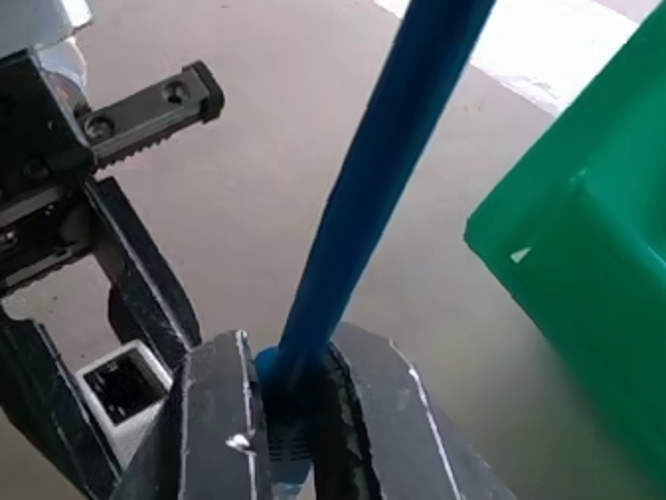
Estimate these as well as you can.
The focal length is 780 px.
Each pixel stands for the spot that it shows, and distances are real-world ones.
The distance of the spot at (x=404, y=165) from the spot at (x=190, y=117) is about 4.8 in.
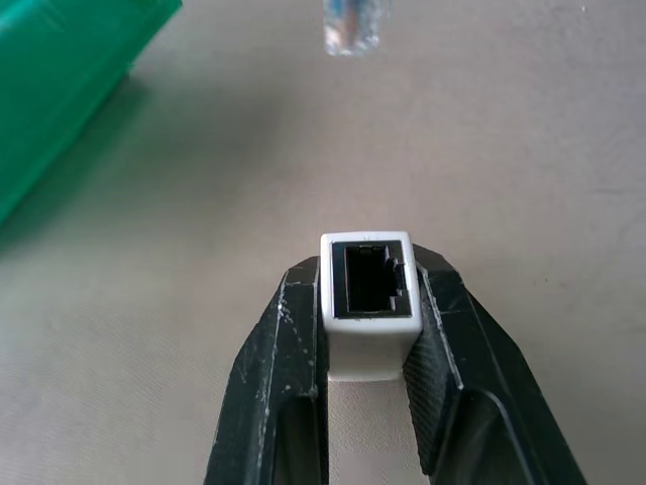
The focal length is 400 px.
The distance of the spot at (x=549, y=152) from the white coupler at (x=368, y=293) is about 3.9 in.
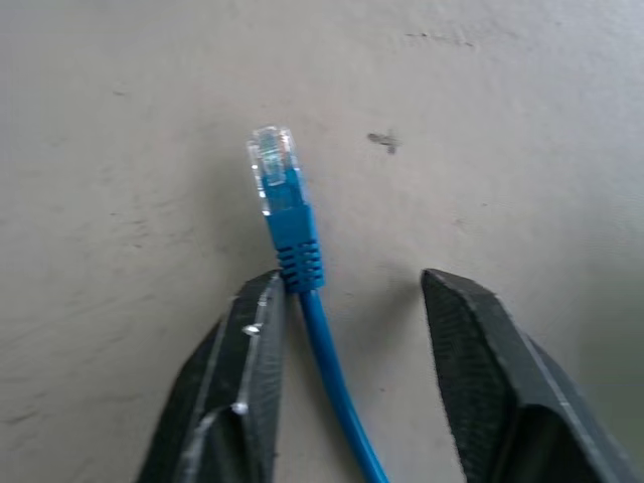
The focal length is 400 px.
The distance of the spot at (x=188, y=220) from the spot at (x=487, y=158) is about 3.4 in.
